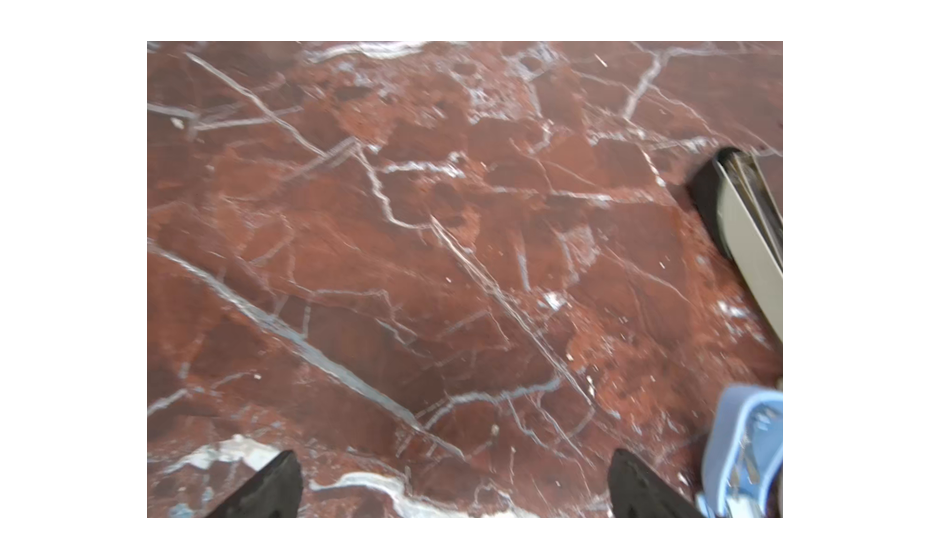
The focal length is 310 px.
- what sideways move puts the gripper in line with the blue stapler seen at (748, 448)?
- right: 14.6 cm
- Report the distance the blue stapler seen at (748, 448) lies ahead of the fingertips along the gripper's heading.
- 4.2 cm
